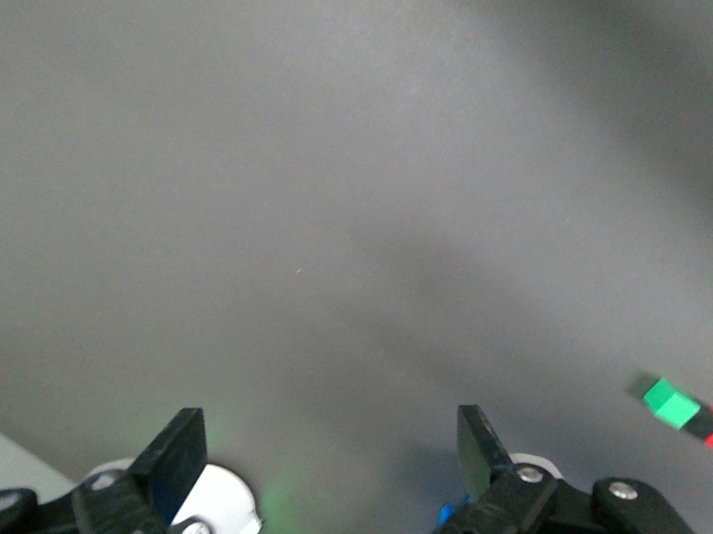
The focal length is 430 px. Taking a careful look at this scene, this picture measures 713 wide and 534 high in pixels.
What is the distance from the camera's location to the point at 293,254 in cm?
57.6

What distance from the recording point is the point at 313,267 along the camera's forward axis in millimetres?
576

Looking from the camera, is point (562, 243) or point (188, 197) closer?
point (562, 243)

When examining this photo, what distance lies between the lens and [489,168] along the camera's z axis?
497 mm

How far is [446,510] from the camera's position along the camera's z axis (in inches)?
25.90

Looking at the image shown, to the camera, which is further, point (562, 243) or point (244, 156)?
point (244, 156)

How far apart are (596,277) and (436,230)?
7.81 inches

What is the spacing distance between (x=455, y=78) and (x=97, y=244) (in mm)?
542

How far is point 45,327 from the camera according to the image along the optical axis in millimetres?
698

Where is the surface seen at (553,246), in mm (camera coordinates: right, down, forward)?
(229, -30, 511)

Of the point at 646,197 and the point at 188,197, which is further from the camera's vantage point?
the point at 188,197

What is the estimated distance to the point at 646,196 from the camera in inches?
18.72

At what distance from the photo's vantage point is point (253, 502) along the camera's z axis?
733 millimetres

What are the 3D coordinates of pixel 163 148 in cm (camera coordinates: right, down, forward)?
(-25.8, -16.2, 56.3)

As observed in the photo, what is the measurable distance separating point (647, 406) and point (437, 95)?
47.4 centimetres

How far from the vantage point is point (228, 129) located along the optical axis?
1.768ft

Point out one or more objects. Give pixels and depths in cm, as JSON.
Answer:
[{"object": "green cube", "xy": [673, 404], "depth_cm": 51.1}]

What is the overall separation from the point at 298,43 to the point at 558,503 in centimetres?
51.8
